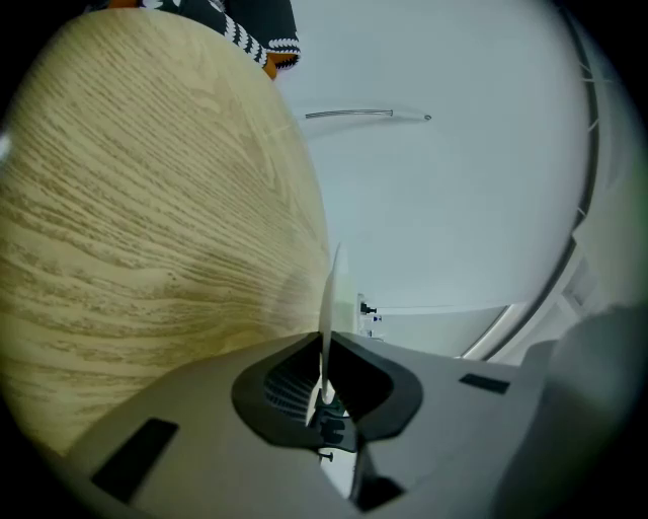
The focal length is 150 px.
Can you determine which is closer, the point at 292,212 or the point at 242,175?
the point at 242,175

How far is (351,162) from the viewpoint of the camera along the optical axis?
0.584 meters

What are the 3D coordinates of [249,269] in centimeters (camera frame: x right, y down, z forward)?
(-6.2, 0.8, 11.9)

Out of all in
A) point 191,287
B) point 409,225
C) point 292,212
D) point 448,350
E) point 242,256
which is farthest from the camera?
point 448,350

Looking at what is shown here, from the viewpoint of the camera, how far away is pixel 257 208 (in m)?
0.133

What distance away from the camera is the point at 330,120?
0.493 m

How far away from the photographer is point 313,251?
304 mm

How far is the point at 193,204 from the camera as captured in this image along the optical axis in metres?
0.069

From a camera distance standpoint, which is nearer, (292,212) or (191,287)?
(191,287)

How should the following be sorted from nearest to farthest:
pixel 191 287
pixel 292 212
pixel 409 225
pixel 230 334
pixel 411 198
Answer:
pixel 191 287 < pixel 230 334 < pixel 292 212 < pixel 411 198 < pixel 409 225

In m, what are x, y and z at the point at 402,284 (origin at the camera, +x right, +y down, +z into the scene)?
(0.490, 0.160, 0.899)

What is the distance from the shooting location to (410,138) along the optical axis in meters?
0.474

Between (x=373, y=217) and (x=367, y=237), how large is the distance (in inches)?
4.49

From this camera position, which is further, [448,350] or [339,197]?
[448,350]

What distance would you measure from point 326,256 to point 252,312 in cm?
32.7

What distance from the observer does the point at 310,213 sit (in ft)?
0.978

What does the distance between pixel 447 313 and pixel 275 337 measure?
141.9 centimetres

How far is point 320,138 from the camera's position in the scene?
21.43 inches

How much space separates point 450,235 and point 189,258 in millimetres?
947

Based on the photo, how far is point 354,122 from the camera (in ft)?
1.586

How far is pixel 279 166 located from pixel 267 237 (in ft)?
0.332

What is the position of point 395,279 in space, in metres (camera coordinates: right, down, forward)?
(0.433, 0.124, 0.888)

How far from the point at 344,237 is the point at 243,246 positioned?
2.343ft
